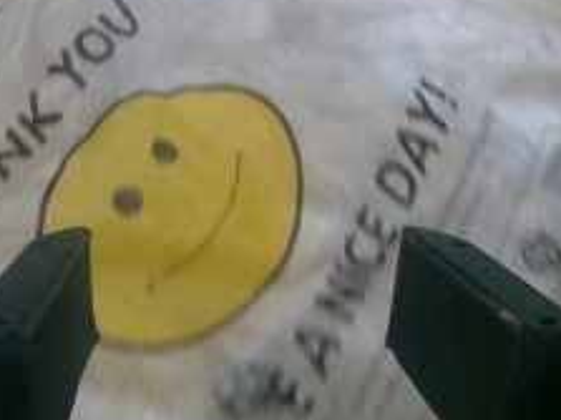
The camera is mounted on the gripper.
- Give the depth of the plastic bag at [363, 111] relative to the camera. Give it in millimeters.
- 209 millimeters
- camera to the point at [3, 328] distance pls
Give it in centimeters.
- 6.2 centimeters
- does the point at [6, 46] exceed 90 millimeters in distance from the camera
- Yes
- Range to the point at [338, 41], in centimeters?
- 22.2 centimeters
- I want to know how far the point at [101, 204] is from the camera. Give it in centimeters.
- 17.8 centimeters
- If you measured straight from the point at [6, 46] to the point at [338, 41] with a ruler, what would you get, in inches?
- 5.1 inches
